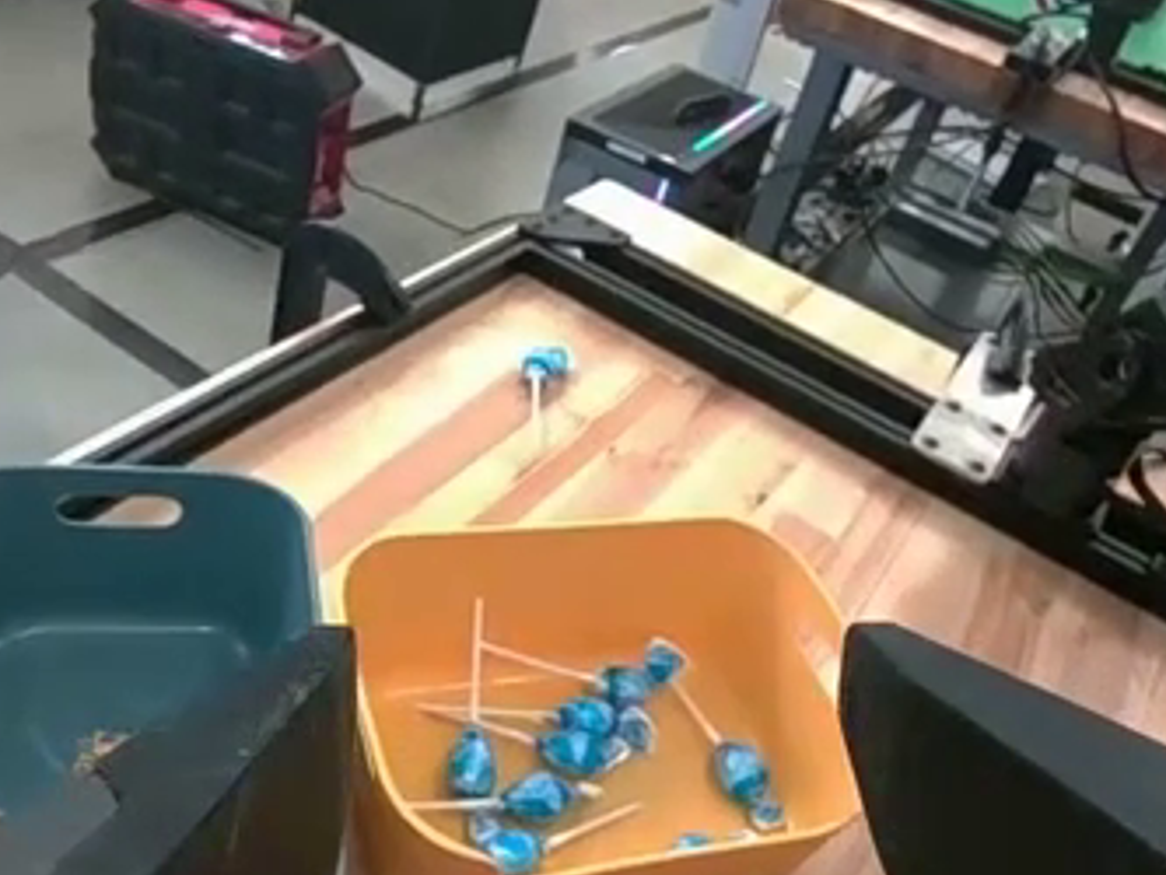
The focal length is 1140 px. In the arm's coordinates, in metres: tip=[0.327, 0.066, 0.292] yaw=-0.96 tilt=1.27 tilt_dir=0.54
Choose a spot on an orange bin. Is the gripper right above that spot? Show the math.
Orange bin: at (593, 596)
Where the gripper would land: below the image
Error right in the image ≈ 0.078 m
Error up in the image ≈ 0.289 m
Image right, in the arm's axes = (cos(yaw), sin(yaw)) = (cos(-0.96), sin(-0.96)) = (0.574, -0.819)
Image up, in the arm's axes = (-sin(yaw), cos(yaw)) = (0.819, 0.574)
Move = error right × image right + error up × image up = 0.078 × (0.574, -0.819) + 0.289 × (0.819, 0.574) = (0.281, 0.102) m
Goal = tip + move = (0.327, 0.066) + (0.281, 0.102) = (0.608, 0.168) m
Length of the move = √(0.281² + 0.102²) = 0.299 m
Lined up (within 0.02 m)? 0.299 ≥ 0.02, so no
